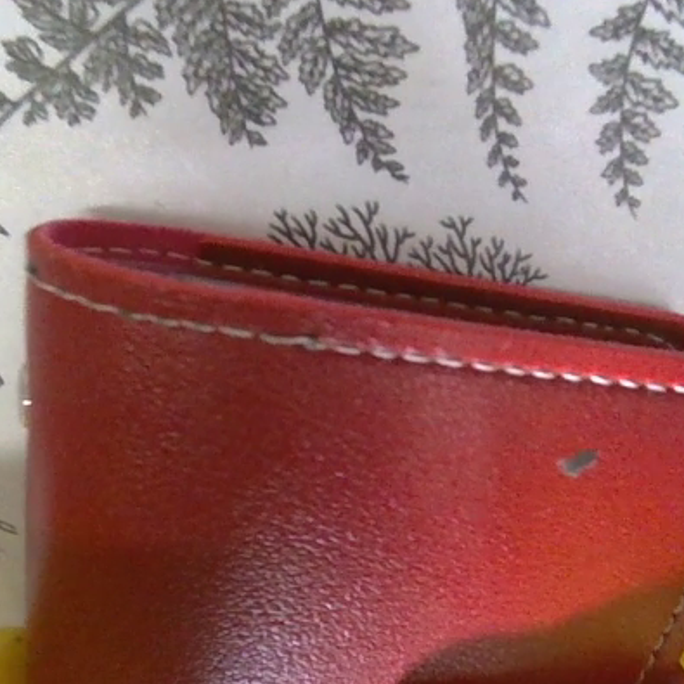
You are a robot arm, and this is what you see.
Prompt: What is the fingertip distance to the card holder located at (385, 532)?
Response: 3.9 cm.

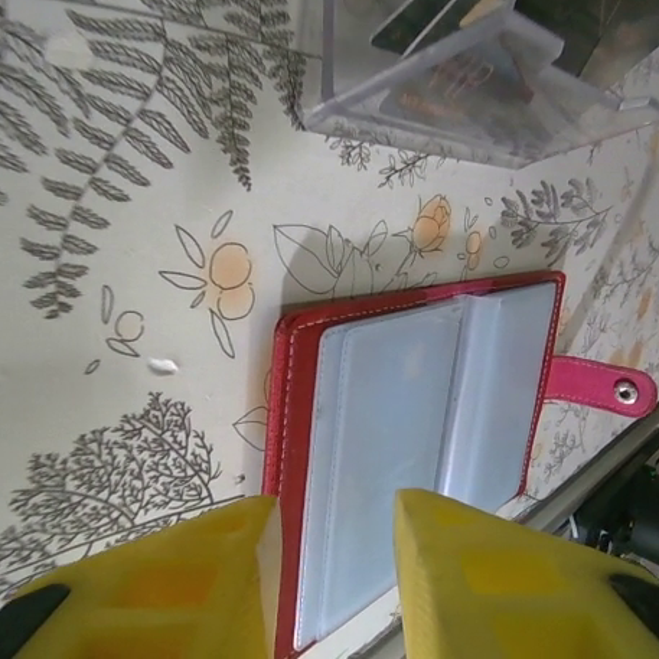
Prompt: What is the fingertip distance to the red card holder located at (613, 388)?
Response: 19.7 cm.

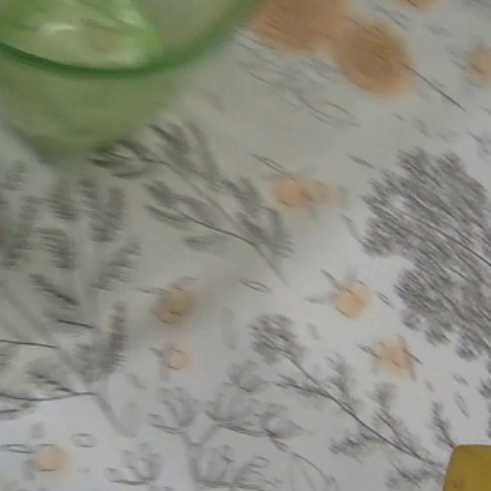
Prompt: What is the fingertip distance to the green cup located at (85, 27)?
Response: 16.4 cm.

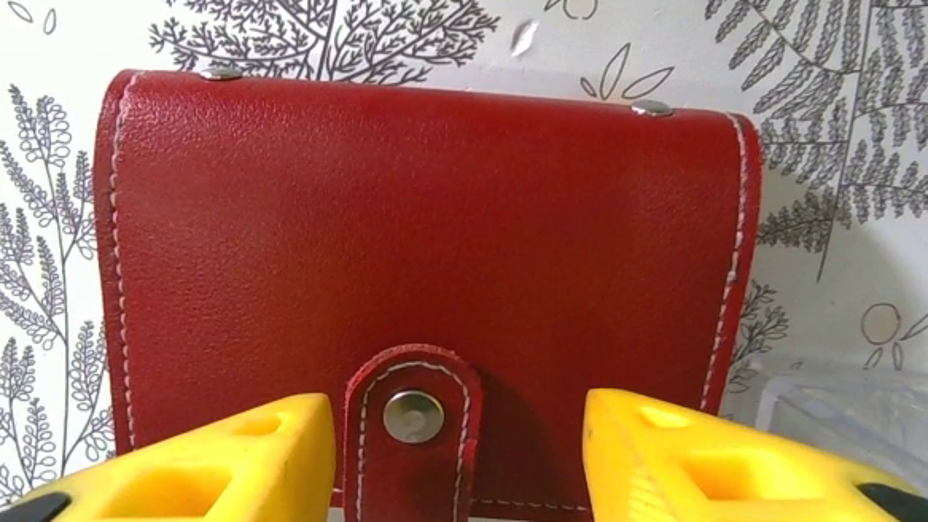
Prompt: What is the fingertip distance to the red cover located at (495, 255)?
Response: 2.5 cm.

